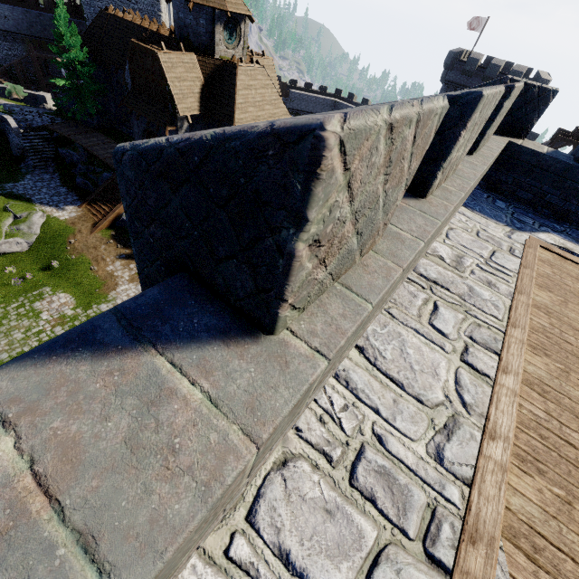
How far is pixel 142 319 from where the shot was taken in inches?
54.2

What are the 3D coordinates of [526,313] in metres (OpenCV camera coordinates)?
(3.02, 0.31, 3.69)

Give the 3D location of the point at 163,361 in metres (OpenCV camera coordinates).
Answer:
(-0.55, 0.31, 1.26)

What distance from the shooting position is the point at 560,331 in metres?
3.62

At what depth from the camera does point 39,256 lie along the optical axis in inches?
837

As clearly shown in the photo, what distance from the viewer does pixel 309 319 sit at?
5.20 feet

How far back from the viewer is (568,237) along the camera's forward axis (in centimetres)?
579

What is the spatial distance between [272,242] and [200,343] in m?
0.61

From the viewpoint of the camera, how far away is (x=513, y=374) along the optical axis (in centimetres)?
293

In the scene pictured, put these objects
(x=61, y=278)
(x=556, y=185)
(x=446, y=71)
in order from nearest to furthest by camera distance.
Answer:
(x=556, y=185) < (x=61, y=278) < (x=446, y=71)

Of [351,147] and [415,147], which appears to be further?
[415,147]

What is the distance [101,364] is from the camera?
1.19 m

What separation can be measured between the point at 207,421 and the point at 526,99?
8376mm

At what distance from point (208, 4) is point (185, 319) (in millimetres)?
27244

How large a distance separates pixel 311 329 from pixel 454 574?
174 centimetres

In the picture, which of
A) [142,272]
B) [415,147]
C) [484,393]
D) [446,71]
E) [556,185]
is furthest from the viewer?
[446,71]

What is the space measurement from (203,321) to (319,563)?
1.56 meters

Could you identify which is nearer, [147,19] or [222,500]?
[222,500]

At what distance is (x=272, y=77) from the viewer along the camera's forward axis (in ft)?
89.6

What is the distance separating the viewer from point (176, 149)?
3.86ft

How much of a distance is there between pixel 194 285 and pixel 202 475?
0.92m

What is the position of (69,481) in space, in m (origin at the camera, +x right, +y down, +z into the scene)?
(-0.70, 0.61, 0.92)

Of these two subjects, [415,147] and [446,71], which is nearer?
[415,147]
